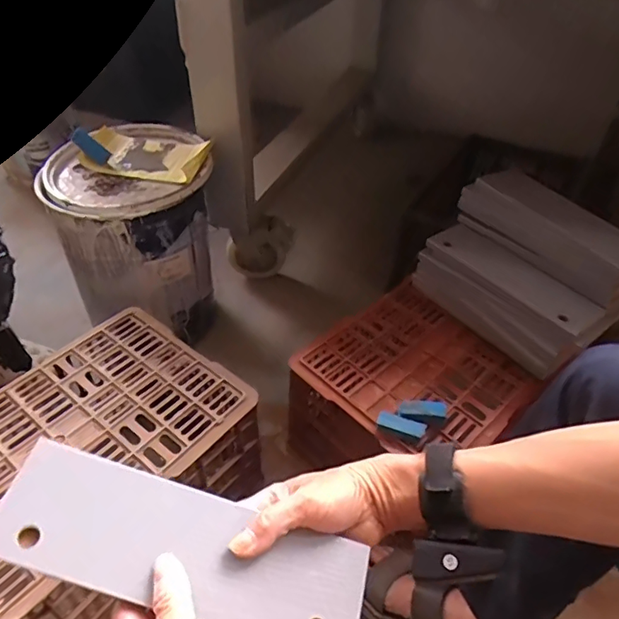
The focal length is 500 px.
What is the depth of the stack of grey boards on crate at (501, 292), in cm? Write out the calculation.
Edges: (426, 242), (584, 347)
Real size ~ 31.0 cm
Apparent size = sqrt((584 - 426)**2 + (347 - 242)**2) = 190 px
Depth = focal length * real size / apparent size = 500 * 31.0 / 190 = 81.6 cm
